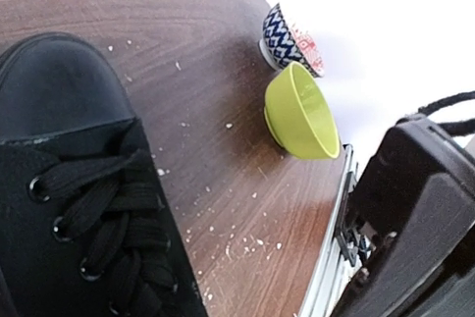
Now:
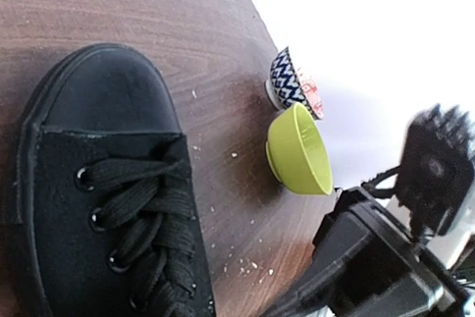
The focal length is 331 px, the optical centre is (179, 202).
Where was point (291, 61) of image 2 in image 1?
[284, 18]
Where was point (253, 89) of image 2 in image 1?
[246, 51]
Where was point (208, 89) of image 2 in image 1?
[194, 58]
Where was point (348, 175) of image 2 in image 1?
[356, 130]
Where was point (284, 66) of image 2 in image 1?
[276, 23]
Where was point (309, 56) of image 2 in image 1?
[304, 10]
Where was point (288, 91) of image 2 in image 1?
[283, 50]
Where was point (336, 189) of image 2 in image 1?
[345, 147]
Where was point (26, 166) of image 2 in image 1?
out of view
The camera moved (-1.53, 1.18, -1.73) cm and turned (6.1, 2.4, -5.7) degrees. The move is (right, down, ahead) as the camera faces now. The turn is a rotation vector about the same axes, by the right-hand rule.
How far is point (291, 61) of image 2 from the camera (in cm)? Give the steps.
Same point in image 1: (284, 18)
Lens distortion: too large to triangulate
Depth by eye ≈ 38.1 cm
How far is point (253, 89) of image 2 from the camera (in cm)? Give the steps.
Same point in image 1: (246, 51)
Lens distortion: too large to triangulate
Depth by eye ≈ 39.9 cm
